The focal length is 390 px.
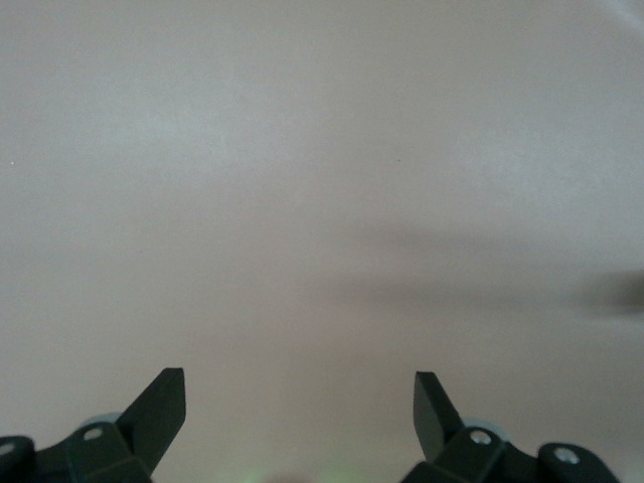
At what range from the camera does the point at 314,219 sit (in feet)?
2.037

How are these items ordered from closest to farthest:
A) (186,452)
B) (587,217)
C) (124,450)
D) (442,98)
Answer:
(124,450)
(442,98)
(587,217)
(186,452)

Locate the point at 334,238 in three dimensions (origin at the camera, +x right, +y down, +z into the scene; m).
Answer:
(0.015, -0.011, 0.628)

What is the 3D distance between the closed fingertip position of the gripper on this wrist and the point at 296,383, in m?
0.538

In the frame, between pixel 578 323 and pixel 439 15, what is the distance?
55.6cm

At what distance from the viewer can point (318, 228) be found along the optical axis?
62.4 cm

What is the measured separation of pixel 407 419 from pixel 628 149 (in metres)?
0.579

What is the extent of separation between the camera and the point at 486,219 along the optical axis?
631mm

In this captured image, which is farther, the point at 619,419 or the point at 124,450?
the point at 619,419

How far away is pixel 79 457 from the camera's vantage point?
9.6 centimetres

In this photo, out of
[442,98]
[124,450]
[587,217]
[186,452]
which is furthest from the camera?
[186,452]

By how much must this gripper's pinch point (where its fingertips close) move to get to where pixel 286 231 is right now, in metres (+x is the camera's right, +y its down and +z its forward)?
(-0.052, -0.084, 0.459)

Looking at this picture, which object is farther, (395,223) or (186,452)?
(186,452)

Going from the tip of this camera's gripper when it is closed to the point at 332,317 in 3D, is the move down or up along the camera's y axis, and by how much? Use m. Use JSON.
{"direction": "down", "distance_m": 0.057}

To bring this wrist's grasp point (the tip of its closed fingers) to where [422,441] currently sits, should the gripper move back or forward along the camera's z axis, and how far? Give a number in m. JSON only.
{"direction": "back", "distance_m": 0.026}

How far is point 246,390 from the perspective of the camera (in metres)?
0.670

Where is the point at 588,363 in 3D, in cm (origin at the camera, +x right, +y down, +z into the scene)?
(46.7, 20.9, 68.6)

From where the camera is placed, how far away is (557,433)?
0.707 m

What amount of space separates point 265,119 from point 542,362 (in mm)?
626

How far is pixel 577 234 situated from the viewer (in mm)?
642

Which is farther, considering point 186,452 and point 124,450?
point 186,452

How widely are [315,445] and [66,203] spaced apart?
579mm

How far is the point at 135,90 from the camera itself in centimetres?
57.7

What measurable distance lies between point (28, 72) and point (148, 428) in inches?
26.18

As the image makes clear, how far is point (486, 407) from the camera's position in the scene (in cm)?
69.2

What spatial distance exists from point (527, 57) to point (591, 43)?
0.322 ft

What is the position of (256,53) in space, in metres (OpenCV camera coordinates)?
(-0.102, -0.284, 0.574)
